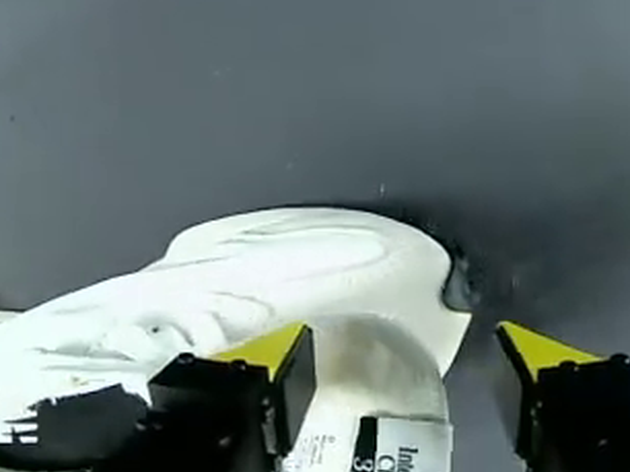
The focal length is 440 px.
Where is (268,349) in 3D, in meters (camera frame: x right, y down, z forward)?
(-0.012, 0.027, 0.101)

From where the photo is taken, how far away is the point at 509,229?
0.192 m

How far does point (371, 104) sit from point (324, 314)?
10.3cm

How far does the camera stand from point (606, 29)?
18.1 cm

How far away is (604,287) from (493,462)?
11.6cm

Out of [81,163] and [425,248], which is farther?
[81,163]

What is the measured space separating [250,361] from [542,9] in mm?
213

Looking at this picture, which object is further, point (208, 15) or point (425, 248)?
point (208, 15)

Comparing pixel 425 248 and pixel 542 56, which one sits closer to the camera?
pixel 425 248

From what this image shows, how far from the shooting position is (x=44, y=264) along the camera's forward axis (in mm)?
192

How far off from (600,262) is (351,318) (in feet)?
0.511

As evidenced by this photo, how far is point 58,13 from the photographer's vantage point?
0.178m

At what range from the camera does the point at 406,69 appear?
0.183 metres

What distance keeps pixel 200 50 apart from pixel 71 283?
12.9 centimetres

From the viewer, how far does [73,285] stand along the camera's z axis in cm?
19.3

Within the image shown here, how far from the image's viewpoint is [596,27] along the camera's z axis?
181 millimetres

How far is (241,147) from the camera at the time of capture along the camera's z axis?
0.187 meters

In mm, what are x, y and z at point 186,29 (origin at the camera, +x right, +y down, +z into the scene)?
(-64, -92, 180)

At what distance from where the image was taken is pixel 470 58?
18.3cm

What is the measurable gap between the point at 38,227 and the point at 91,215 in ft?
0.117

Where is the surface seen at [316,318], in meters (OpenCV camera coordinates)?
(0.000, 0.024, 0.126)
